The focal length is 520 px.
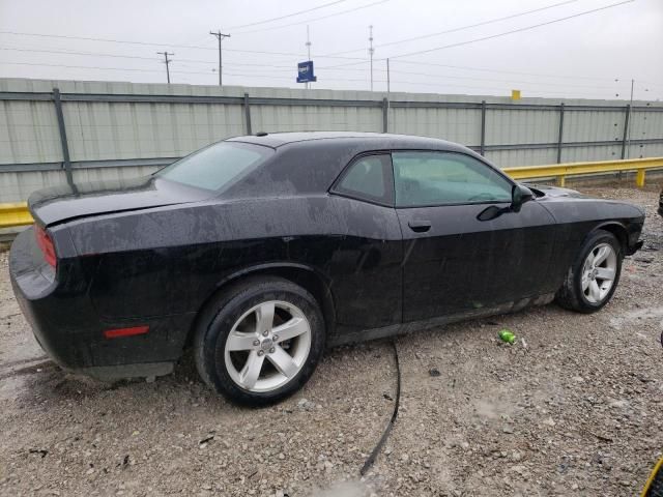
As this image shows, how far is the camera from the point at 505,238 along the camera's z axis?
3674 mm

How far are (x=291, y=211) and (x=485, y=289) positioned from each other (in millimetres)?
1632

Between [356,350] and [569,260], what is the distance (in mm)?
1901

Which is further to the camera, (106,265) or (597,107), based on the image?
(597,107)

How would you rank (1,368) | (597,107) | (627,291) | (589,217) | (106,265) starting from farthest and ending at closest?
(597,107) > (627,291) > (589,217) > (1,368) > (106,265)

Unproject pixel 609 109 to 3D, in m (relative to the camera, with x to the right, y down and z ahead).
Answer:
(8.38, -4.20, 15.53)

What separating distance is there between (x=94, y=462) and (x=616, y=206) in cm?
432

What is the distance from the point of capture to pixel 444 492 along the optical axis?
2.36 meters

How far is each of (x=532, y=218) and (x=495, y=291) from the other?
614 mm

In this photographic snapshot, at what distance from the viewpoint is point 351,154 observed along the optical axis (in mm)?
3230

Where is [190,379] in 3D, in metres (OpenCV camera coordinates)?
(-0.90, 0.84, 3.29)

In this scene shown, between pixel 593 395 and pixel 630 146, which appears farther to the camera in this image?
pixel 630 146

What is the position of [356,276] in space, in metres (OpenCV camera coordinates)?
(0.15, 0.17, 3.10)

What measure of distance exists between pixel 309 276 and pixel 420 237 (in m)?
0.78

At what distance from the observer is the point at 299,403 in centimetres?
306

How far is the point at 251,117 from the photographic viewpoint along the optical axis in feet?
32.3

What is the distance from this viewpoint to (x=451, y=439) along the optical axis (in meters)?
2.74

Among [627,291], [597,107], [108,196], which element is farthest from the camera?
[597,107]

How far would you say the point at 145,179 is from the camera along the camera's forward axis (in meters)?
3.62

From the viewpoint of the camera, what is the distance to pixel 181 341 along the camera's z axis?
2717mm

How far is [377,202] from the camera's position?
322 cm

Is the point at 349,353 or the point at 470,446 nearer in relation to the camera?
the point at 470,446

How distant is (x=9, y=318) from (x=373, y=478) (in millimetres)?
3623
